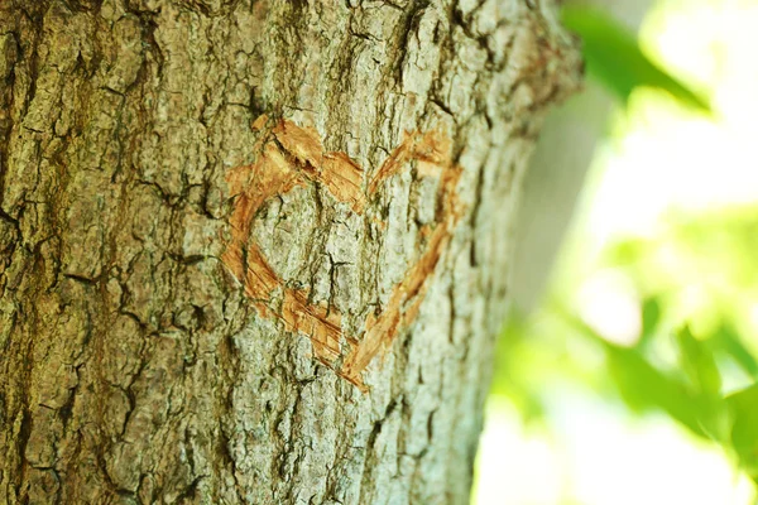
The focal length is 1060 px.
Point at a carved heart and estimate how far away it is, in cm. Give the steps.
Position in the image: (344, 183)
Endpoints: (313, 130), (344, 378)
Apparent size = √((344 - 313)² + (378 - 130)²) = 250 px
Real size ≈ 11.0 cm
Depth = focal length · real size / apparent size = 1060 · 11.0 / 250 = 46.6 cm
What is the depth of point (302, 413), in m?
0.47
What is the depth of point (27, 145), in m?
0.46
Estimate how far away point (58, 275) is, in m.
0.46
